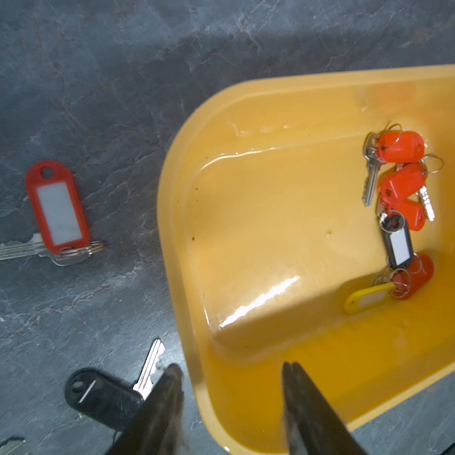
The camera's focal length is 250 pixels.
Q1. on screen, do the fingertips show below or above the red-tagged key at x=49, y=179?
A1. Below

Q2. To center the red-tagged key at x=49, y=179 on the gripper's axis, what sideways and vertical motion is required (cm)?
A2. Left: 9.7 cm, up: 5.0 cm

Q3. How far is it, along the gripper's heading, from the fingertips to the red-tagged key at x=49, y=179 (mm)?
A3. 69 mm

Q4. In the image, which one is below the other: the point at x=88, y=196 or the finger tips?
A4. The finger tips

